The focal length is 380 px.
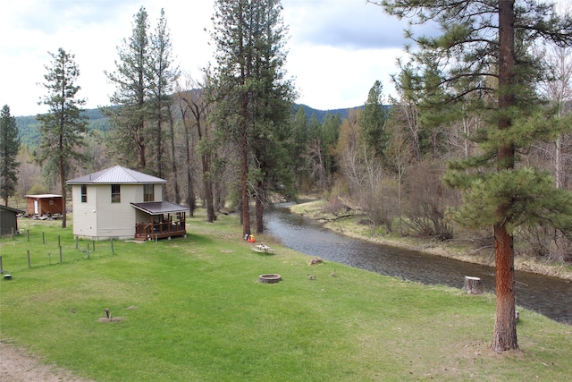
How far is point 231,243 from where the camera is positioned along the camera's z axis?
25.0m

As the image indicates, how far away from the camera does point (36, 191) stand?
182ft

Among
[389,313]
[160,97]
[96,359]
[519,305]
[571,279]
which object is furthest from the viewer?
[160,97]

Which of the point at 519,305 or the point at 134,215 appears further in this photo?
the point at 134,215

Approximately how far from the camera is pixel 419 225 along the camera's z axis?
30750mm

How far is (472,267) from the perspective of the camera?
22.5 meters

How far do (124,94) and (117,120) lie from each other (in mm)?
2529

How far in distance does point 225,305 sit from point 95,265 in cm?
814

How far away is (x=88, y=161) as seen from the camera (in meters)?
30.7

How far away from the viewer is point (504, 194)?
26.0ft

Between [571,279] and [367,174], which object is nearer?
[571,279]

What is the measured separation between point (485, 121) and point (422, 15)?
3089 millimetres

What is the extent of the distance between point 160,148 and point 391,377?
107 ft

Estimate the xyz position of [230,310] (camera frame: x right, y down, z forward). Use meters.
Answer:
(-1.86, 3.98, 12.48)

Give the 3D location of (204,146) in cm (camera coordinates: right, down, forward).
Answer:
(-591, -323, 2712)

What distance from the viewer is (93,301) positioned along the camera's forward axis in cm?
1260

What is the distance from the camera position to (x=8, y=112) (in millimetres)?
46625

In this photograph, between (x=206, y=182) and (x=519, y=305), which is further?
(x=206, y=182)

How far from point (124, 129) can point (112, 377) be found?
3045cm

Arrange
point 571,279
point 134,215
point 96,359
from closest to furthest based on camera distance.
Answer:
point 96,359 → point 571,279 → point 134,215

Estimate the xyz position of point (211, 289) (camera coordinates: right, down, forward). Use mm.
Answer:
(-2939, 3872, 14789)

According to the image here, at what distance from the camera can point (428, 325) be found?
11.7 meters

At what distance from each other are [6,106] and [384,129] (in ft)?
158
